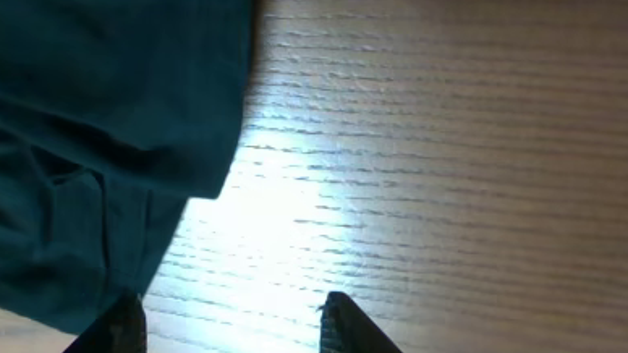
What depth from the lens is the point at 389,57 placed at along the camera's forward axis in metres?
0.152

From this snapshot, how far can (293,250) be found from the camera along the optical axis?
0.186 meters

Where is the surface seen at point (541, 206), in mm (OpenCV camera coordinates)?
(68, 9, 171)

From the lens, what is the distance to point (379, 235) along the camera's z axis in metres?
0.180

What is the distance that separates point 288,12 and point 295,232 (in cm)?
7.4

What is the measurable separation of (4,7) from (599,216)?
0.633 ft

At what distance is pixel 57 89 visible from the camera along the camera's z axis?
0.521 ft

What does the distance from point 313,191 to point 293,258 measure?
28 millimetres

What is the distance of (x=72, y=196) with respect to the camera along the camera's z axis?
0.584 feet

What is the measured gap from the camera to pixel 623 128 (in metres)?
0.158

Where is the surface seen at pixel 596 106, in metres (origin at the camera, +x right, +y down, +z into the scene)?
(0.076, -0.020, 0.156)

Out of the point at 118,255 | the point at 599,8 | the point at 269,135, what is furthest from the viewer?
the point at 118,255

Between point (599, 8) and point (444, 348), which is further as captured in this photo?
point (444, 348)

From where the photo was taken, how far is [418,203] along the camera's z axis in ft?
0.569

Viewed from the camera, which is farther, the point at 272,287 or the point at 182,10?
the point at 272,287

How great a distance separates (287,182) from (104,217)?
0.223ft

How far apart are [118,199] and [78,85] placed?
43 mm

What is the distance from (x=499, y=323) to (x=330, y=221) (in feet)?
0.225

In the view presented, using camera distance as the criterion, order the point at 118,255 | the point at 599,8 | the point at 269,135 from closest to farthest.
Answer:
1. the point at 599,8
2. the point at 269,135
3. the point at 118,255

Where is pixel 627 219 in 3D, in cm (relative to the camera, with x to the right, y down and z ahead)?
(9.2, 1.2, 17.2)

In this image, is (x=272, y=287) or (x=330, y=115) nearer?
(x=330, y=115)

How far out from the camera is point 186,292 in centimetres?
19.9

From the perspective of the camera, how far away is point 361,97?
0.518 feet
